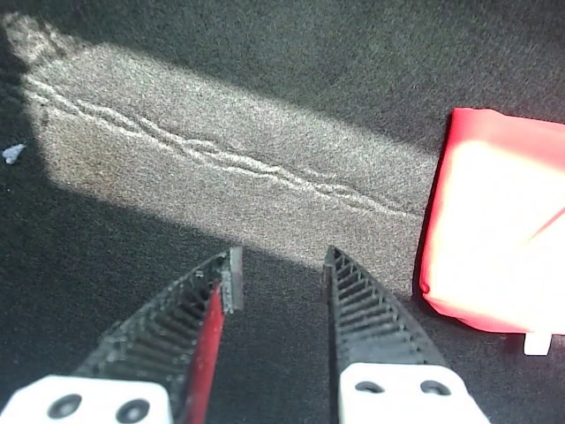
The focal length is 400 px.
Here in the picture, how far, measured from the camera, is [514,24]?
0.734 feet

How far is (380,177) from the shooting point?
240mm

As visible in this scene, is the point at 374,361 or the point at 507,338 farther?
the point at 507,338

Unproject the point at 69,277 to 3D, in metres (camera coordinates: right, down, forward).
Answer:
(-0.123, 0.043, 0.243)

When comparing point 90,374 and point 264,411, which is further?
point 264,411

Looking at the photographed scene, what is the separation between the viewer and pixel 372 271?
0.834 ft

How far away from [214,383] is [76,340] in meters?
0.09

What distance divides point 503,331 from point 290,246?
0.15 metres

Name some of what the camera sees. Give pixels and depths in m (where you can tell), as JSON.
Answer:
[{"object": "sunlit band", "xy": [221, 168]}, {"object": "red shirt", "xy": [494, 238], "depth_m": 0.247}]

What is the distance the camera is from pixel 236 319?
0.838 ft

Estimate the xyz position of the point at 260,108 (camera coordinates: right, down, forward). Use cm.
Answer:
(-0.7, -5.5, 22.6)

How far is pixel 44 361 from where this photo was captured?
256 millimetres

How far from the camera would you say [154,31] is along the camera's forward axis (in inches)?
8.48

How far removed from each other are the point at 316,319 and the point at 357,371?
18.4 centimetres

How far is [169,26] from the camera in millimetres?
215

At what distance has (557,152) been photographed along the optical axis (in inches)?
9.23

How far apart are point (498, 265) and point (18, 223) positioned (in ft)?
0.95
